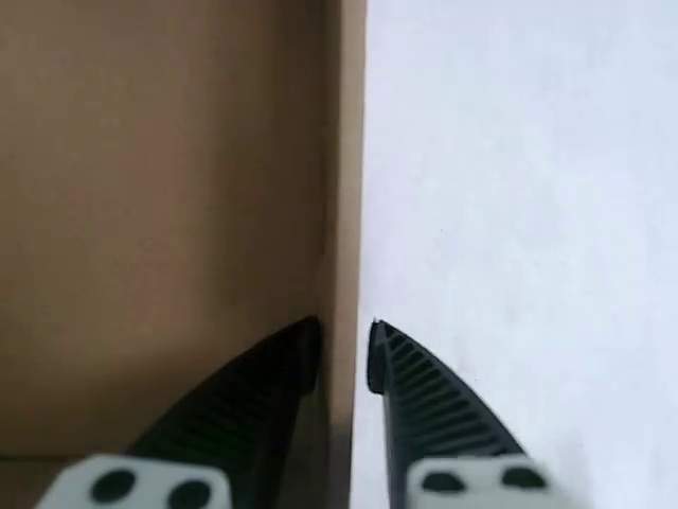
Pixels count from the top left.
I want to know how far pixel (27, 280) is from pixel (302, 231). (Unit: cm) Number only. 8.4
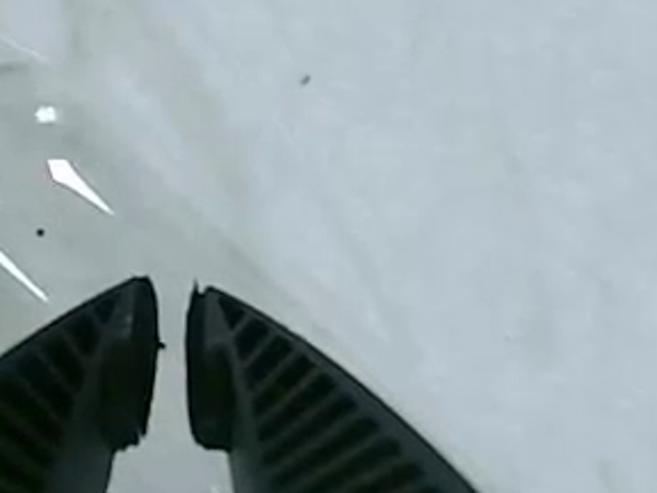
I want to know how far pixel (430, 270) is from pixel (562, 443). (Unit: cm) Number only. 4.5
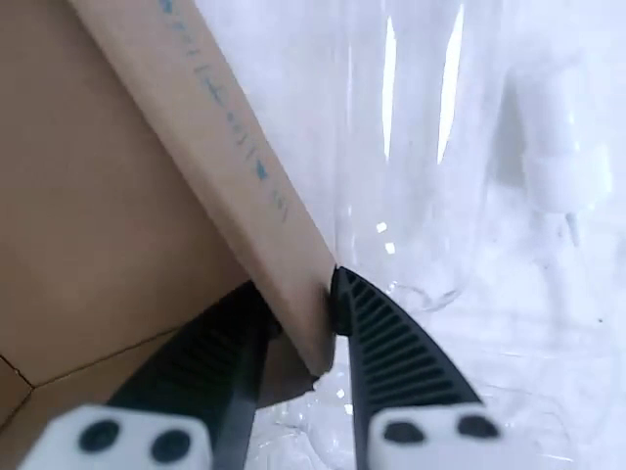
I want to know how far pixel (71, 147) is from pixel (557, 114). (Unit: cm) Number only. 15.4
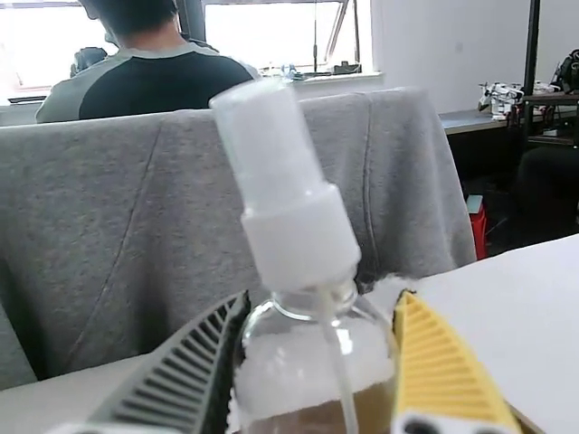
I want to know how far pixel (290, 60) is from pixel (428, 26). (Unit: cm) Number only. 87.6
